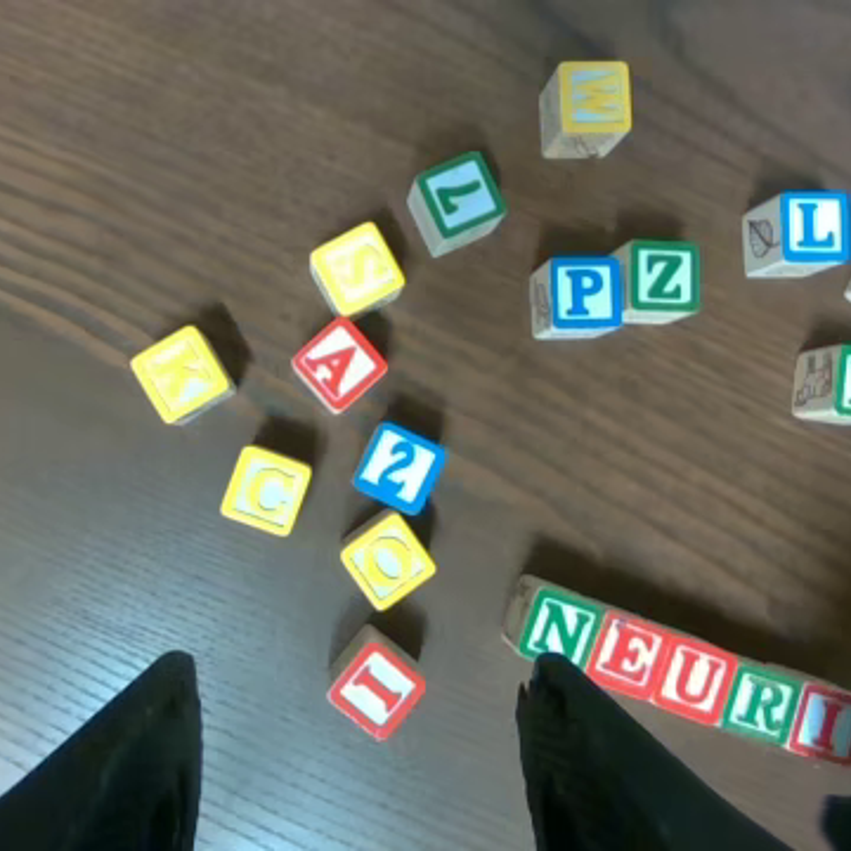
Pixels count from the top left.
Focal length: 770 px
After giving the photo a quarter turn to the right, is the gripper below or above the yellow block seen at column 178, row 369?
below
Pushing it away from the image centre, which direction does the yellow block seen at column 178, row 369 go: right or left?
left
